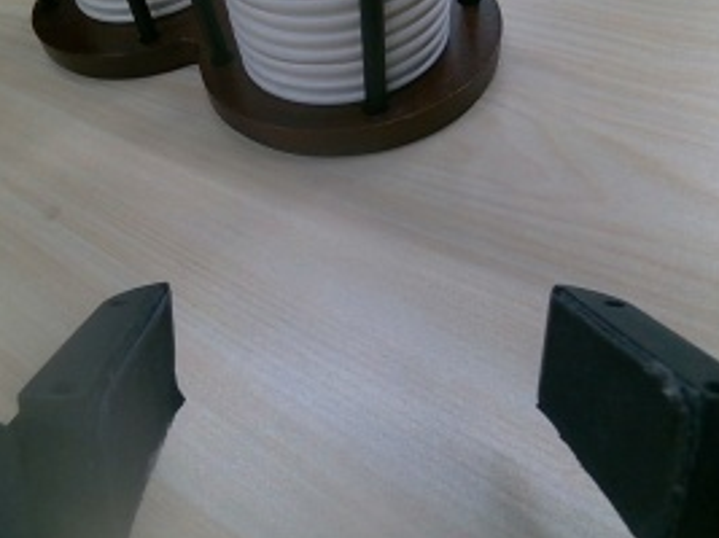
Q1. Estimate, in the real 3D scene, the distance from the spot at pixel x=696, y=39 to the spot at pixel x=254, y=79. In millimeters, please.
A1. 148 mm.

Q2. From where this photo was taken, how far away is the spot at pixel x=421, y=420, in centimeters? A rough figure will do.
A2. 14 cm.

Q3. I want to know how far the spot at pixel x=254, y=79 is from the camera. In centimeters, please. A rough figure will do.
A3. 20 cm.

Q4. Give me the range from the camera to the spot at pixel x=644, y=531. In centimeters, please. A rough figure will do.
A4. 8 cm.

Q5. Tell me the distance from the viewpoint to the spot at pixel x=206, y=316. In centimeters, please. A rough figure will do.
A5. 16 cm.

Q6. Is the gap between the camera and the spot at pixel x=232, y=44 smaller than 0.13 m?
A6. No.

